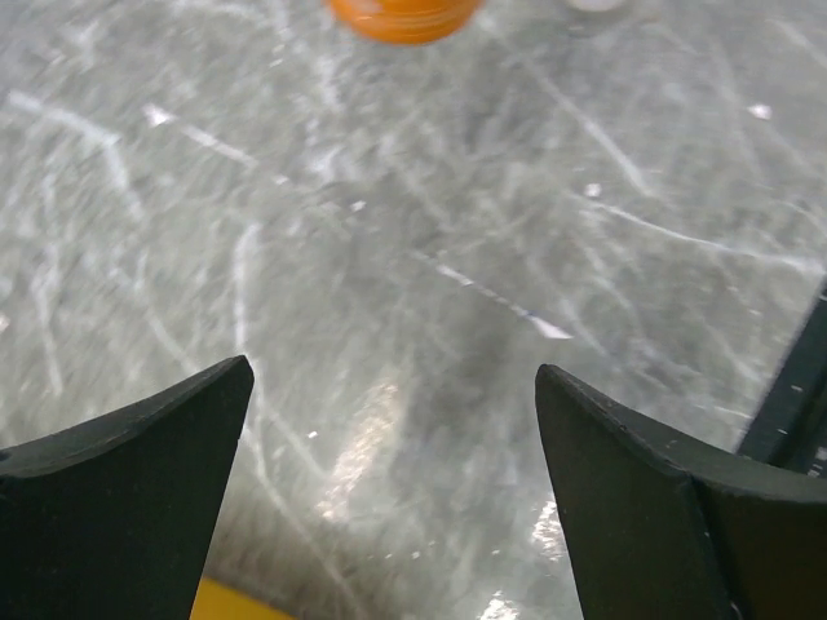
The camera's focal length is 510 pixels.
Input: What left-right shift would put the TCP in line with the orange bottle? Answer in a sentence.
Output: Laterally, the orange bottle lies away from the gripper tips by 0.004 metres right.
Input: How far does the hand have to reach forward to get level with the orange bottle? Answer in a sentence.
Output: To be level with the orange bottle, the gripper must still advance 0.100 metres.
